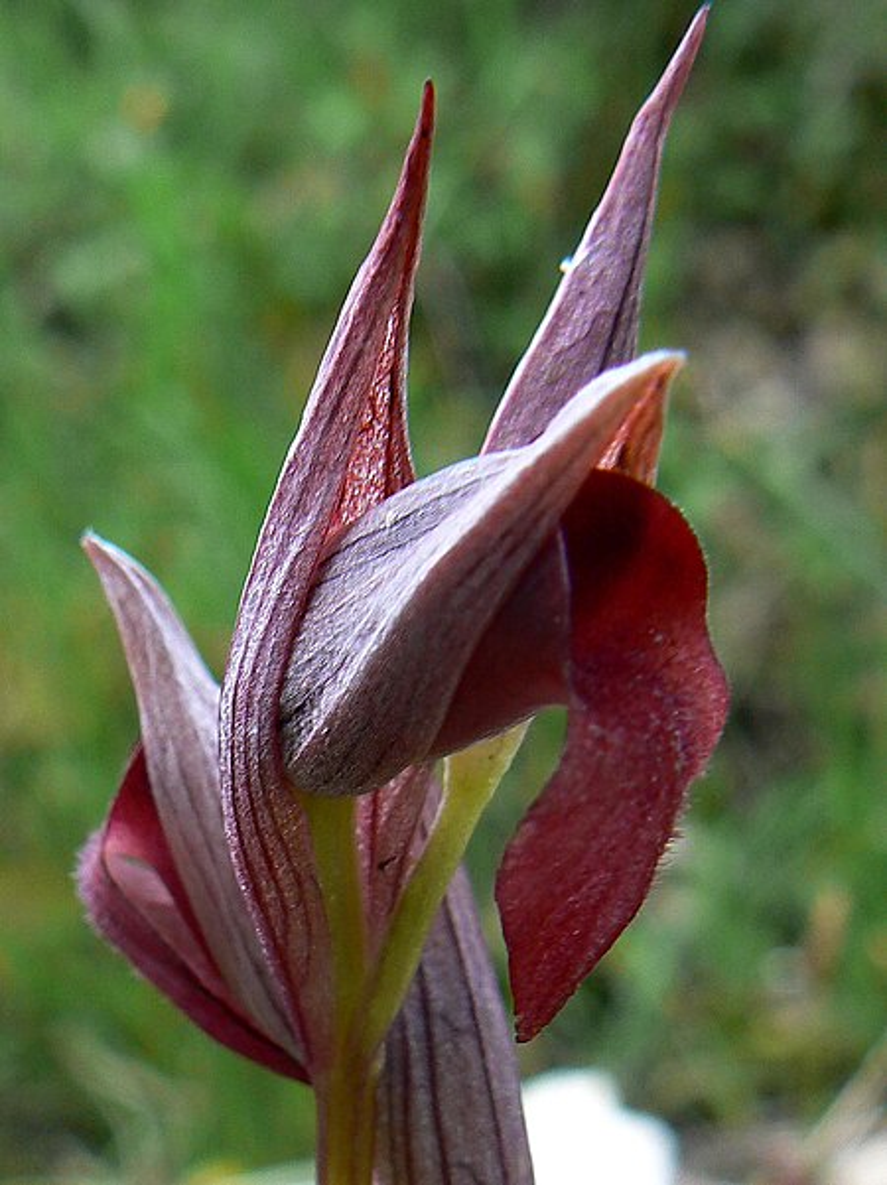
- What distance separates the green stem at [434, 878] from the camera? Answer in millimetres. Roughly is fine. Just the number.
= 117
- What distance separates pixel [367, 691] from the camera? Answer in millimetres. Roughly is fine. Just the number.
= 103
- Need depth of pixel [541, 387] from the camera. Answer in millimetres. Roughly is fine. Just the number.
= 113
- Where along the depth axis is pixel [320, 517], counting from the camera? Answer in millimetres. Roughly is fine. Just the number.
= 108
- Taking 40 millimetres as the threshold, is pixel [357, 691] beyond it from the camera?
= yes
